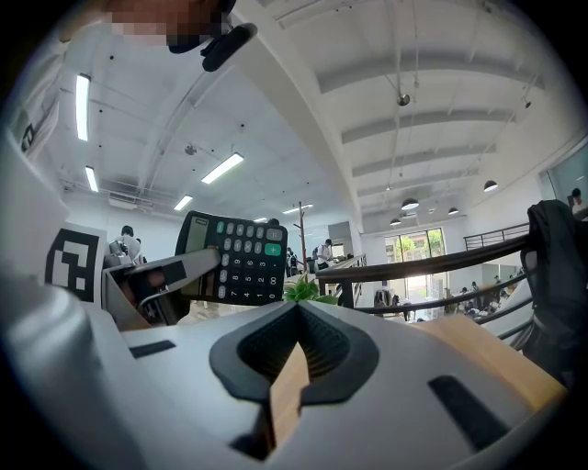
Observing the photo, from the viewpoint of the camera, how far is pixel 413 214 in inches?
221.70

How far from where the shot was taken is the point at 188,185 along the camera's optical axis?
12.715 ft

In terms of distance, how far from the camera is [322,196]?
5.978 metres

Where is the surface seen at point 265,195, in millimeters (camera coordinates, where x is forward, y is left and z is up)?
(5459, 1301, 1551)

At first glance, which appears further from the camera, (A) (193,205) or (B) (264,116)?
(A) (193,205)

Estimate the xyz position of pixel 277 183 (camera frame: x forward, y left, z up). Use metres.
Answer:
(4.686, 0.670, 1.758)

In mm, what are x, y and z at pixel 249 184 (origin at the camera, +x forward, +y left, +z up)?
(4583, 1669, 1692)

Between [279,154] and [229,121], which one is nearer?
[229,121]

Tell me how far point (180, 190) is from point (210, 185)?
1.243 meters

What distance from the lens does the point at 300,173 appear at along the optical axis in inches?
167.35

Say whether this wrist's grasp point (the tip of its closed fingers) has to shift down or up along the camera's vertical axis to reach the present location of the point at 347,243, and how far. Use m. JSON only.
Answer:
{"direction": "down", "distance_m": 0.385}

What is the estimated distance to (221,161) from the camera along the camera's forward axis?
317.7cm

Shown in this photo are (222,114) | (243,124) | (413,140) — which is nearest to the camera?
(222,114)

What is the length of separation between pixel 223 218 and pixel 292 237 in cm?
645.8

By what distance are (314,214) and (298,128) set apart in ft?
17.099

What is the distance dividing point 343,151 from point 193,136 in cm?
357.7

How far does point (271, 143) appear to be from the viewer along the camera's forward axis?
2.913 m

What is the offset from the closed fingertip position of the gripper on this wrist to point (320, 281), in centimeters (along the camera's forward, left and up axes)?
(69.7, -14.6, -23.8)

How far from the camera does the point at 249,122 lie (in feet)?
7.362

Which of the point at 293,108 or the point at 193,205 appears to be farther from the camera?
the point at 193,205

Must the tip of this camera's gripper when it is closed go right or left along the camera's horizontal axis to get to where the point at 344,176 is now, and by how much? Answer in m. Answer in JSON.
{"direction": "right", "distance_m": 0.709}

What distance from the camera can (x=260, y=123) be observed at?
2.315m

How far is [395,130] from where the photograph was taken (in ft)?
7.816

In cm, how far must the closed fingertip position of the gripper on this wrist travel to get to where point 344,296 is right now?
74.4

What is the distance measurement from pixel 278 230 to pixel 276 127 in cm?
318.9

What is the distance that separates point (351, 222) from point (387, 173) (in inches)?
91.49

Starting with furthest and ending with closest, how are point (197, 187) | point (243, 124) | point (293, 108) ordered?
1. point (197, 187)
2. point (243, 124)
3. point (293, 108)
